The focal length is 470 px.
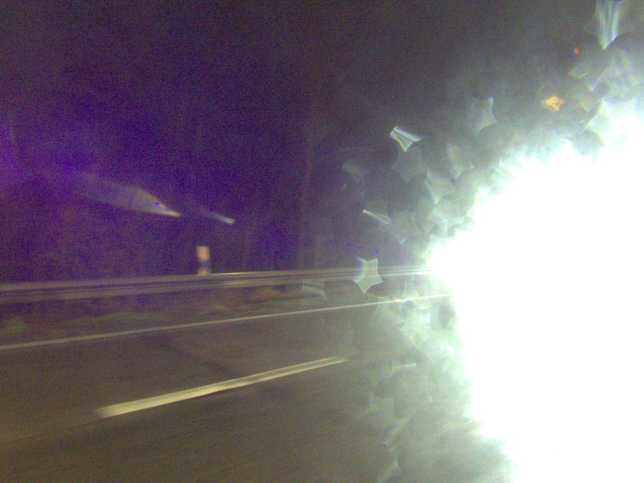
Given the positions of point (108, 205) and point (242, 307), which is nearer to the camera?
point (242, 307)

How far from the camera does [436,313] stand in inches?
371

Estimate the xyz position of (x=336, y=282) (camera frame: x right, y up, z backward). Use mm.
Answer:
(418, -1125, -13492)

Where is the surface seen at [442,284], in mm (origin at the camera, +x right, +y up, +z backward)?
(3578, -1213, -13949)

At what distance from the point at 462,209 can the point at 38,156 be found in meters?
19.9

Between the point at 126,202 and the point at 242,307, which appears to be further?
the point at 126,202

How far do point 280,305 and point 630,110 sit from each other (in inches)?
1124

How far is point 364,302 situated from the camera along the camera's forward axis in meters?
10.9

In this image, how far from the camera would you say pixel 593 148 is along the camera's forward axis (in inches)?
1144

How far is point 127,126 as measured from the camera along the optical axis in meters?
16.0

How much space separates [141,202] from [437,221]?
16.9 m

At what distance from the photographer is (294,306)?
32.3 feet

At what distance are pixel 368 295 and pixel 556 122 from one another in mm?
25806

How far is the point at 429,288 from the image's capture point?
13168 millimetres

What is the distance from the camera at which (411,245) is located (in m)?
20.7

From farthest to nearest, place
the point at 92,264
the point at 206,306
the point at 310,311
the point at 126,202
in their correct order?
1. the point at 126,202
2. the point at 92,264
3. the point at 310,311
4. the point at 206,306

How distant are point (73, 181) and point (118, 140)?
217 cm

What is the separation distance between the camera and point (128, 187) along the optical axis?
16656 mm

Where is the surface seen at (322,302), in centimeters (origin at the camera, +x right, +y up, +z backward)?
(2, -129, -1028)

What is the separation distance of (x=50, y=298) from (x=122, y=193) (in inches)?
390

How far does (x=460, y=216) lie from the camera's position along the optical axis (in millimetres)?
23024

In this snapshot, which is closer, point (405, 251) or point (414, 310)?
point (414, 310)

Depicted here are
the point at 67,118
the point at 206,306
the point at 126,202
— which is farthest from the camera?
the point at 67,118
